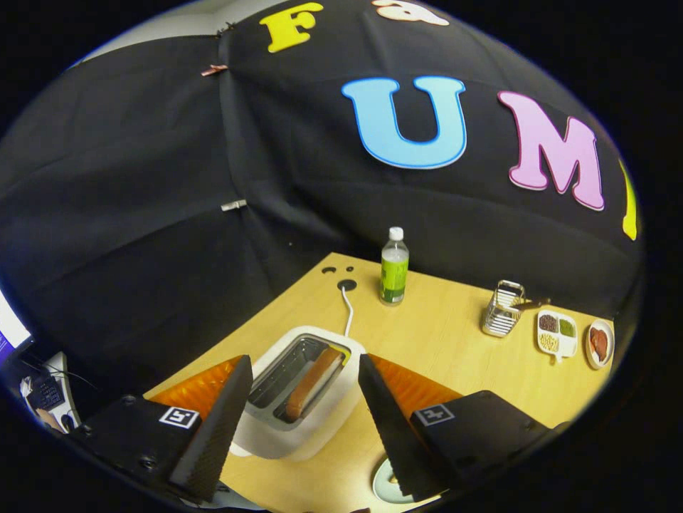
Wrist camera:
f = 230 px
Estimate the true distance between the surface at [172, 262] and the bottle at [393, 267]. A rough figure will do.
72 centimeters

